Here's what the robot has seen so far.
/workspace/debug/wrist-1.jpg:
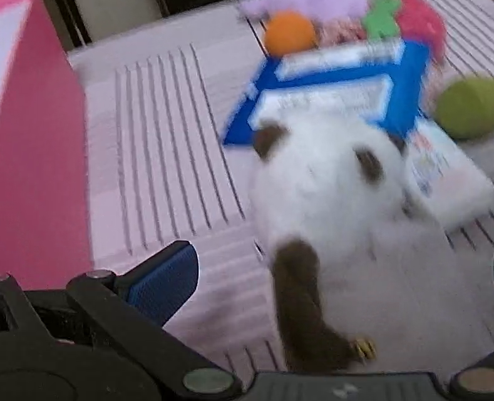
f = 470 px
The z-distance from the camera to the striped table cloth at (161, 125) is 331 mm.
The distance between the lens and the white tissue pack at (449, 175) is 228 mm.
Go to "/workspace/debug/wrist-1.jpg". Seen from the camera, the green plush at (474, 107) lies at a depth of 248 mm.
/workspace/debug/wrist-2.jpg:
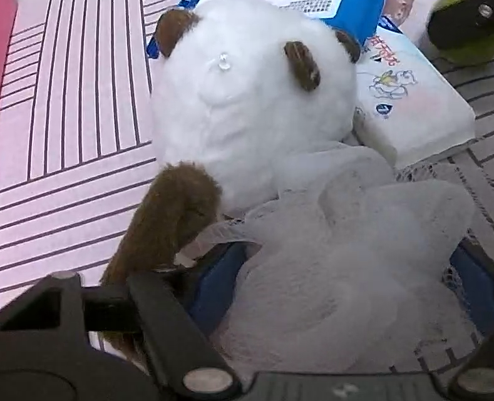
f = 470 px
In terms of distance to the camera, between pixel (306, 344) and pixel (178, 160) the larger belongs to pixel (178, 160).
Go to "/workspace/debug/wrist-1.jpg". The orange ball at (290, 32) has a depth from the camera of 322 mm.
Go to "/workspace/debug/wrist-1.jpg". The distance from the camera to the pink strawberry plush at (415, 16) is 269 mm.
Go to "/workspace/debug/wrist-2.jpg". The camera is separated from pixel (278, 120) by 136 mm.
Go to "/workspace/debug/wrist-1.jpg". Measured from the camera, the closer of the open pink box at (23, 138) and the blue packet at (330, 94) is the open pink box.
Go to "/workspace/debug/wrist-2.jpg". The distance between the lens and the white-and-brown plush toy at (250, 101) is 133 mm.
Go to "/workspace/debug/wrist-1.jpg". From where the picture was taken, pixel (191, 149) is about 311 mm away.
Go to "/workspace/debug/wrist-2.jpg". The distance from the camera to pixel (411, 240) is 130 mm.
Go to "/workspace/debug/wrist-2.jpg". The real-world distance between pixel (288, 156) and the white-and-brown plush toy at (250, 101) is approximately 21 mm.
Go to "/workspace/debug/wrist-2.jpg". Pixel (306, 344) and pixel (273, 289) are 17 mm apart.
